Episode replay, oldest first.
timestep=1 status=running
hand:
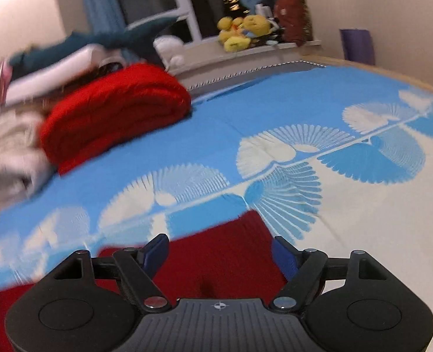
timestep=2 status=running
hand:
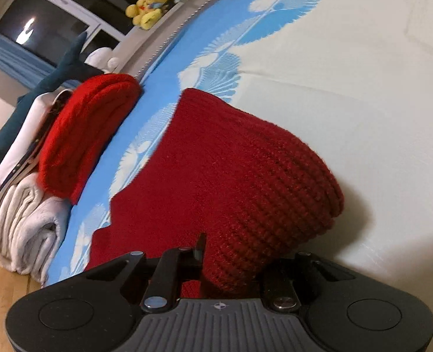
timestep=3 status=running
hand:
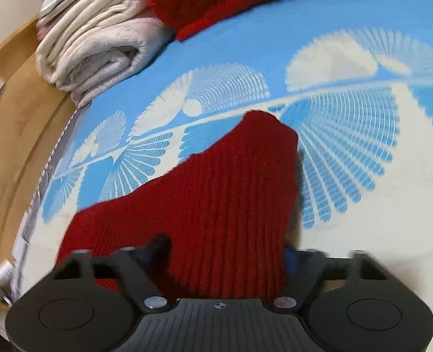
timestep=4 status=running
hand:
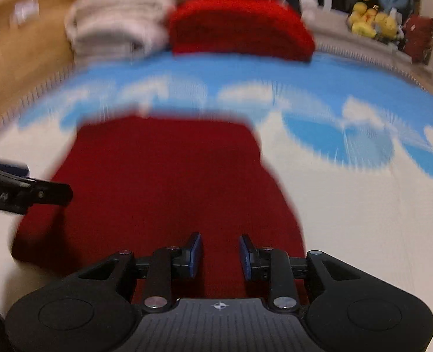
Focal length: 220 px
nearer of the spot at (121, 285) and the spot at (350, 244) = The spot at (121, 285)
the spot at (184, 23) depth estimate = 70 centimetres
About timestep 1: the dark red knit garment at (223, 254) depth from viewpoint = 26 centimetres
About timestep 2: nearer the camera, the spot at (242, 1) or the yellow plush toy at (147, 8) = The spot at (242, 1)
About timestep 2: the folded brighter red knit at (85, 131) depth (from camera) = 75 centimetres
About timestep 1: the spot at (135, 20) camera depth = 171 centimetres
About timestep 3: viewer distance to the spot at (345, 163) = 17 centimetres
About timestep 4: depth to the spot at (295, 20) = 64 centimetres
